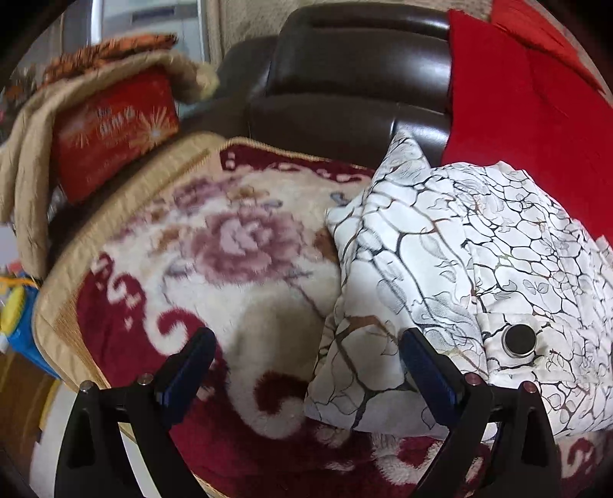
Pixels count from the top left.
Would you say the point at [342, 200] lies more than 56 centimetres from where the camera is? no
